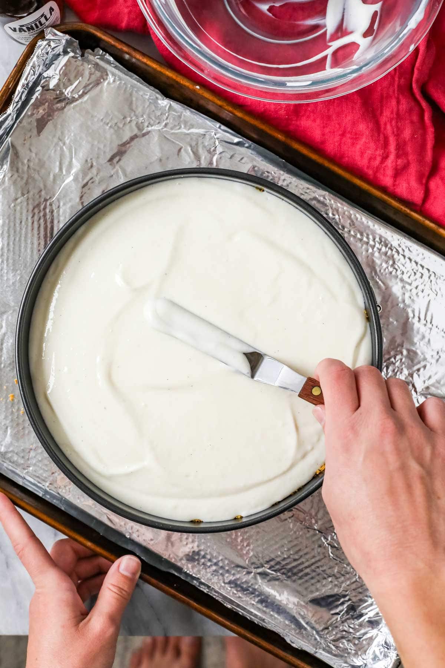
Input: Would you mind estimating how wide the white cheesecake batter at (x=171, y=383) is? In centimetres, please. Leave out the unit.
Output: 22.4
Input: The dark metal pan rim at (x=26, y=325): how wide? In centimetres, please. Leave out the unit.
Output: 23.5
Input: what's the real distance the offset spatula at (x=229, y=349) to the dark metal pan rim at (x=26, y=325)
In centimetres, please. Leave out the unit.
Output: 13.6
Input: What's the distance to the dark metal pan rim at (x=26, y=325) from the camera position? In centimetres, please. Leave out the unit.
Output: 53.5
